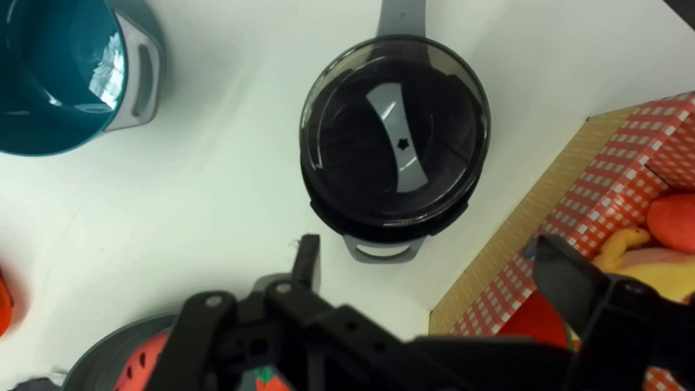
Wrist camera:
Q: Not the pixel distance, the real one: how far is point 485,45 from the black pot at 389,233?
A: Roughly 166mm.
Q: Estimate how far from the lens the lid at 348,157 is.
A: Roughly 233mm.
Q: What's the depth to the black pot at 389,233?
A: Roughly 257mm.
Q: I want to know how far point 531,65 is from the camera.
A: Roughly 312mm.
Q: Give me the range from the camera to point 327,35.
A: Roughly 292mm.
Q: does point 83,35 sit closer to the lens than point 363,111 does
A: No.
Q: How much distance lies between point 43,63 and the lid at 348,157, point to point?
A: Roughly 228mm.
